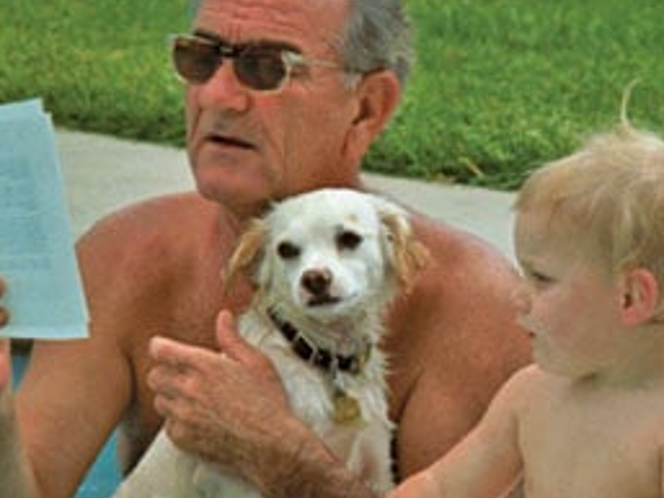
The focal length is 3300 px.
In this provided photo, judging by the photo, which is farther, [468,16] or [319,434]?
[468,16]

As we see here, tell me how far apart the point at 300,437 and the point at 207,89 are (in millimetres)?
518

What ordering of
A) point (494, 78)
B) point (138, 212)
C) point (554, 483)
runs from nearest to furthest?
point (554, 483)
point (138, 212)
point (494, 78)

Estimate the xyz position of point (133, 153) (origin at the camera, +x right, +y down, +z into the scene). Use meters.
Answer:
(-0.53, -0.25, 8.79)

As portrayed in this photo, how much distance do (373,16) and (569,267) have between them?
702mm

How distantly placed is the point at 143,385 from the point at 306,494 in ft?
1.55

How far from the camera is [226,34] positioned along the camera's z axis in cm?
476

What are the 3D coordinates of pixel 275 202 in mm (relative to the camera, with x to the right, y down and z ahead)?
(-83, -68, 4815)

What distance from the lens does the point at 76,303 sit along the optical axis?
4.31 metres

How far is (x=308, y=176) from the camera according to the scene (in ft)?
15.9

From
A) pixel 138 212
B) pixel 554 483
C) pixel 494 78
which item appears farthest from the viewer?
pixel 494 78

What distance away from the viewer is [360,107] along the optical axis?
15.9 feet

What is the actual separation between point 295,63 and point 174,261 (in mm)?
536

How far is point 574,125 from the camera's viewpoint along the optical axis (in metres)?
9.13

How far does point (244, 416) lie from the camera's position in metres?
4.71

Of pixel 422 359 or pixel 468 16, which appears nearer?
pixel 422 359

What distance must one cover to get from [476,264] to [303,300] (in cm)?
43

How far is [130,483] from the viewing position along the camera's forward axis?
5.09 m

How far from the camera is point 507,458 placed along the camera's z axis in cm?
454

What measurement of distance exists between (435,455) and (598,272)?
0.76 metres

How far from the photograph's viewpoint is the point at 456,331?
4.96 meters

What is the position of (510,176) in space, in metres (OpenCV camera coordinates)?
(0.45, -0.18, 8.37)
